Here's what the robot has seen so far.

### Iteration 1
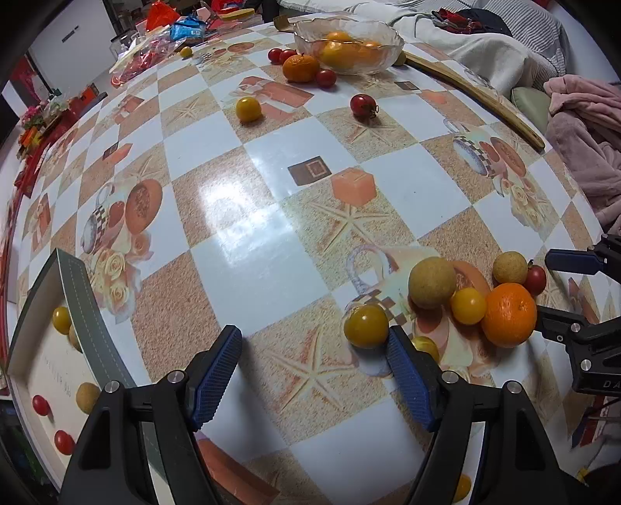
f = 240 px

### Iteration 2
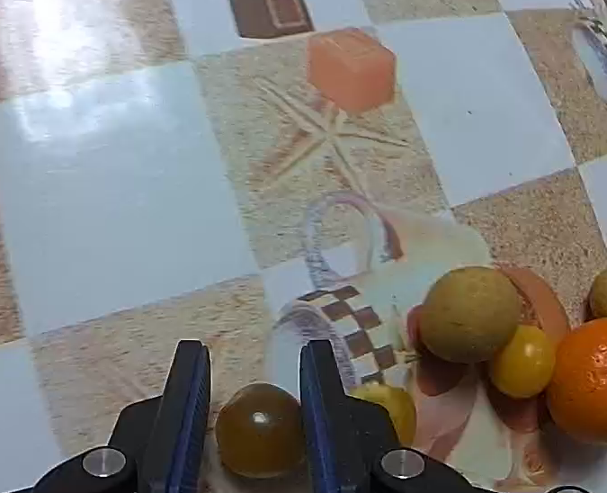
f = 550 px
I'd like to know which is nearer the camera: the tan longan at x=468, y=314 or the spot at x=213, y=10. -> The tan longan at x=468, y=314
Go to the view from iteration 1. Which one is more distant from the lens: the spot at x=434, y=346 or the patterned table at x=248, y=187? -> The patterned table at x=248, y=187
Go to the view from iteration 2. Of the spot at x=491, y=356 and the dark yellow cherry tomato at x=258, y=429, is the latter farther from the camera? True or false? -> False
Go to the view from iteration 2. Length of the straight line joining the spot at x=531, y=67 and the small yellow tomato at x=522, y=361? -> 11.4 centimetres
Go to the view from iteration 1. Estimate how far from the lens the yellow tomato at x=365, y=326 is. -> 10.7 centimetres
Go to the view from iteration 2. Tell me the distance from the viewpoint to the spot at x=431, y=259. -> 16.3 centimetres
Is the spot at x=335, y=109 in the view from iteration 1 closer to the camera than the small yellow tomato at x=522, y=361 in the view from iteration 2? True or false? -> False
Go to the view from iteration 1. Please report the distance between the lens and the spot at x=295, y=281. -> 13.3 centimetres
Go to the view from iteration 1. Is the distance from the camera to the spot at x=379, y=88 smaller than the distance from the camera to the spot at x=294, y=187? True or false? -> False
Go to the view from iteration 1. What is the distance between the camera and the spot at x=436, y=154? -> 16.2 centimetres
